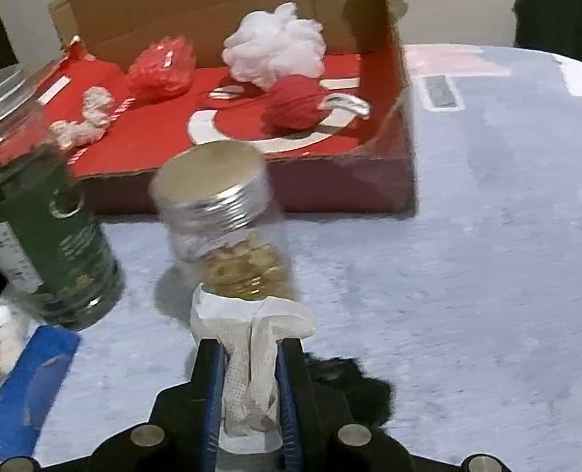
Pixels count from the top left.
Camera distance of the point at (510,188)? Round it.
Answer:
About 22 centimetres.
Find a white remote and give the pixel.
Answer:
I can't see the white remote here.
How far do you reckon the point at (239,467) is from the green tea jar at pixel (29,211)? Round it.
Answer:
About 13 centimetres.
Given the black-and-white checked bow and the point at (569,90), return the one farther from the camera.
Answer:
The camera can't see the black-and-white checked bow from here.
